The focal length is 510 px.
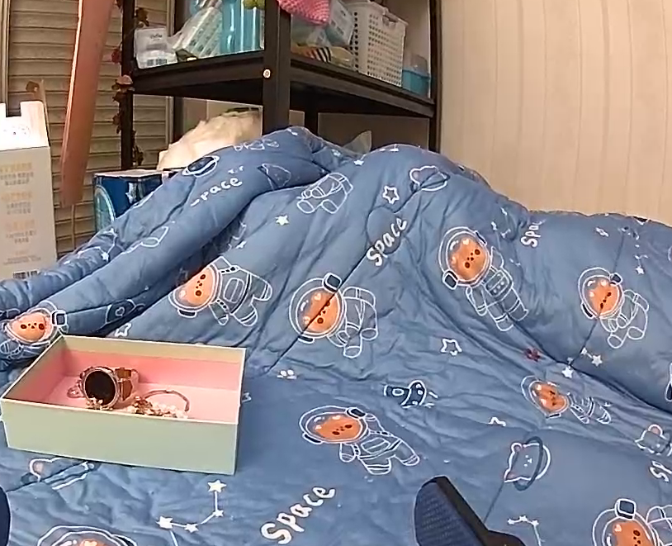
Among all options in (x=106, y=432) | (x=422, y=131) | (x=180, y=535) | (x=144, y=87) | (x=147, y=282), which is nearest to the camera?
(x=180, y=535)

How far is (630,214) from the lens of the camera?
1250mm

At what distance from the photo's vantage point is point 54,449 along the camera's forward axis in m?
0.35

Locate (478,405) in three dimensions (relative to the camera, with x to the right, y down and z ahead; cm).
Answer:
(16.1, 13.8, 53.1)

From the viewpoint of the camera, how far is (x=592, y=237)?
2.119 ft

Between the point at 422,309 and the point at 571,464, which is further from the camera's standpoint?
the point at 422,309

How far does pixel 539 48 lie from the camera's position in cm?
131.2

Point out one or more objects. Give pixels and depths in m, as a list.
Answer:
- round dark-faced watch (106, 386): 0.435 m
- pale green box (120, 443): 0.355 m

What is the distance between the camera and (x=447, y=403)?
53.1 cm

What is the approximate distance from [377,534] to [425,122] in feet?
4.68

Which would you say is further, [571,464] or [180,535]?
[571,464]

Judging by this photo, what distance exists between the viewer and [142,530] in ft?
0.97

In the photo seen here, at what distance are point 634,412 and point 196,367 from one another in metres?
0.52

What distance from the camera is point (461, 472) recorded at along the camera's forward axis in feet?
1.33

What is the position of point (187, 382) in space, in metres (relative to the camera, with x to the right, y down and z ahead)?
(-0.153, 0.114, 0.504)

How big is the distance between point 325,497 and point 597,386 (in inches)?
15.63

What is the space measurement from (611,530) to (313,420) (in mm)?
302

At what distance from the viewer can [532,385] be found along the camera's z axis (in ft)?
1.86
